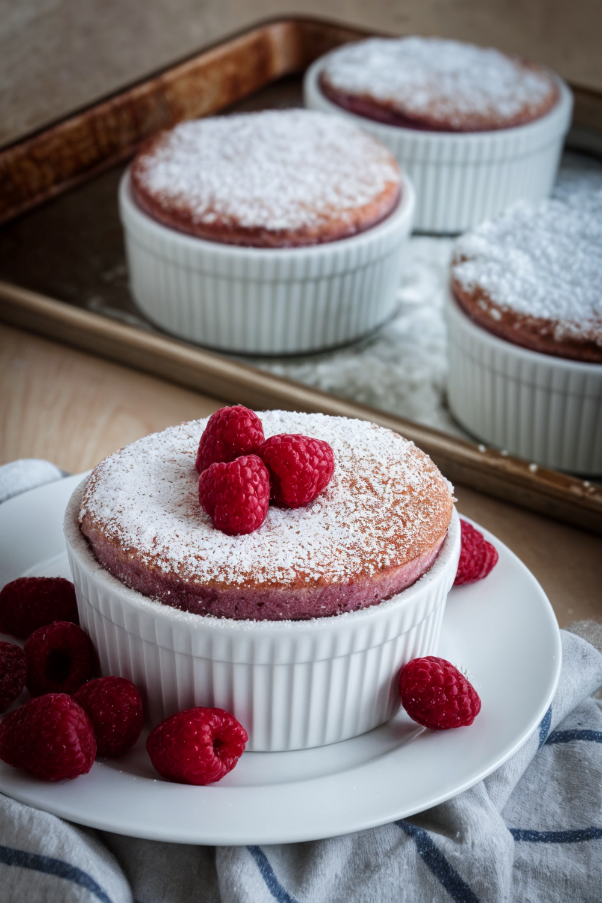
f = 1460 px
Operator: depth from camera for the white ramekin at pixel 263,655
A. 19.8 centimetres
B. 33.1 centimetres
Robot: B.
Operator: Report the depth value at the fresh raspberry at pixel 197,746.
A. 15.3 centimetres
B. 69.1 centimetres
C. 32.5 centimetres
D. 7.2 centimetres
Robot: C.
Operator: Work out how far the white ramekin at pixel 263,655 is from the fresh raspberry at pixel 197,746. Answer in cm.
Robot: 2.5 centimetres
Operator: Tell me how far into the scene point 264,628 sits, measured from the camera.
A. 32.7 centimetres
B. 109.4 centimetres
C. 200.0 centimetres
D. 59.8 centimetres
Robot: A.
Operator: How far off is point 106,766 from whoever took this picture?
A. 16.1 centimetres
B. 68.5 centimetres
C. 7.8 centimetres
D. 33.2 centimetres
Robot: D.
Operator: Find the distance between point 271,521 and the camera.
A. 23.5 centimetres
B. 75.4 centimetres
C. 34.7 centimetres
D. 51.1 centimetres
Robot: C.
